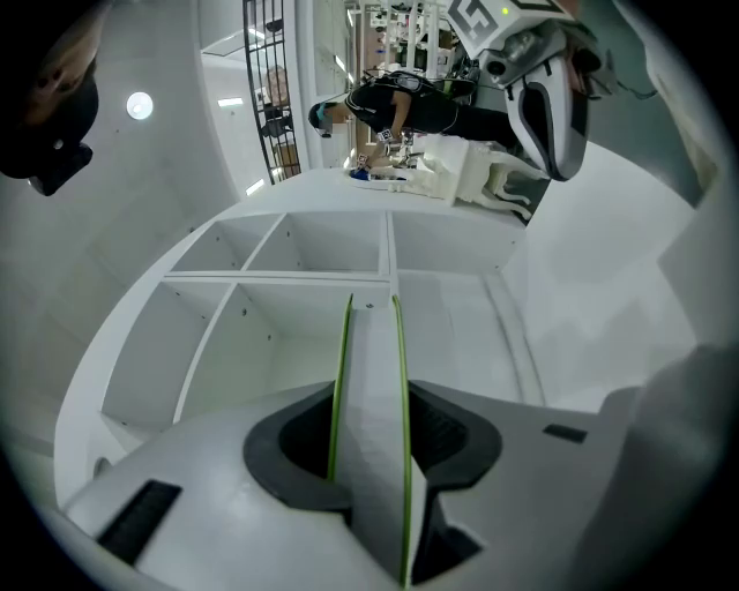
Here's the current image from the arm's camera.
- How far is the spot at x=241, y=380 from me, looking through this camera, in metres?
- Looks like 0.311 m.
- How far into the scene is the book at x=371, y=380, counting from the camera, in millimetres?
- 88 mm.
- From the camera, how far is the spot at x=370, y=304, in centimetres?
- Maybe 34.8 cm.
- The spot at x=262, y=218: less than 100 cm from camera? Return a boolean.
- true
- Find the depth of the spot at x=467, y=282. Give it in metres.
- 0.655 m.
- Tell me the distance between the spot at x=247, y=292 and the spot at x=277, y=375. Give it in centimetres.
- The distance is about 24.5 cm.
